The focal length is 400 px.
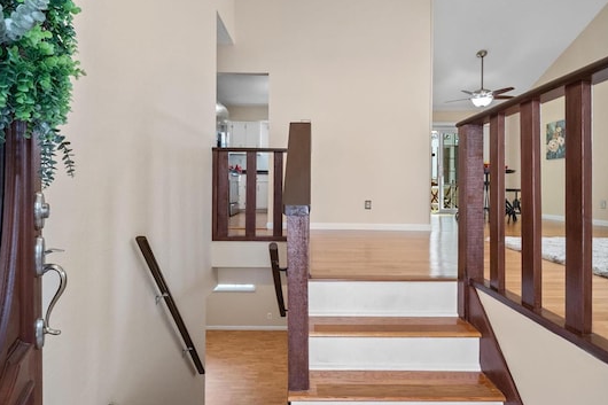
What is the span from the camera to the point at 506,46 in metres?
6.24

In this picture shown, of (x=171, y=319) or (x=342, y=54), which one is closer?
(x=171, y=319)

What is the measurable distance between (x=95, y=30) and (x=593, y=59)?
21.3ft

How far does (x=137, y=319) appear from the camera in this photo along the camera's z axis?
7.84ft

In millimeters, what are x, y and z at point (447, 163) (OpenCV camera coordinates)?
(3349, -908, 9083)

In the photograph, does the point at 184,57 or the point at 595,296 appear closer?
the point at 595,296

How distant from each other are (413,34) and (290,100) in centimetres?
179

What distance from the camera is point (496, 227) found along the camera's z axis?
1880 mm

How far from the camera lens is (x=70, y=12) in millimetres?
778

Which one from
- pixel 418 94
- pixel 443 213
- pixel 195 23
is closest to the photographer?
pixel 195 23

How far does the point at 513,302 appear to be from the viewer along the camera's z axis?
1663 millimetres

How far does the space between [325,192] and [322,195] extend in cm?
5

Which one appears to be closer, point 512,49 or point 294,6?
point 294,6

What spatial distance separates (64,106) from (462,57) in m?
6.98

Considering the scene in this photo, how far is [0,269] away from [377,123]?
4720 millimetres

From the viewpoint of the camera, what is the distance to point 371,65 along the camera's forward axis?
5.06m

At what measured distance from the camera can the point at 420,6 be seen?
4.99 meters

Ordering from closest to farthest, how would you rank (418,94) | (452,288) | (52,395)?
(52,395), (452,288), (418,94)

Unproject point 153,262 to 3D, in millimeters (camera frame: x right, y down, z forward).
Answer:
(-906, 358, 2442)

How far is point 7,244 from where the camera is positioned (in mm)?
768

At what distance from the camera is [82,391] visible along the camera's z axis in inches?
69.5

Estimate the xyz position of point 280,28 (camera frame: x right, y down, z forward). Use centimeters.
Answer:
(-30, -225, 509)

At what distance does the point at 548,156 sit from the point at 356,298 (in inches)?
243
